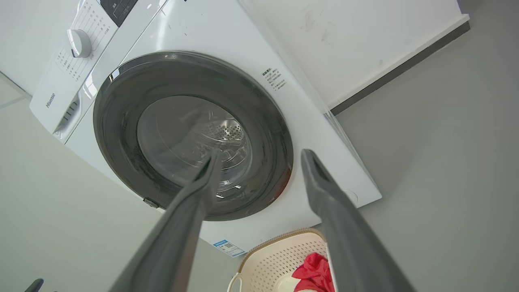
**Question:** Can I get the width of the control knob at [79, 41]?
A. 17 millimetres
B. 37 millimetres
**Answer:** B. 37 millimetres

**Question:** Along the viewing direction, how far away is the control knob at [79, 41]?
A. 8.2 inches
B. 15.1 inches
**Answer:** B. 15.1 inches

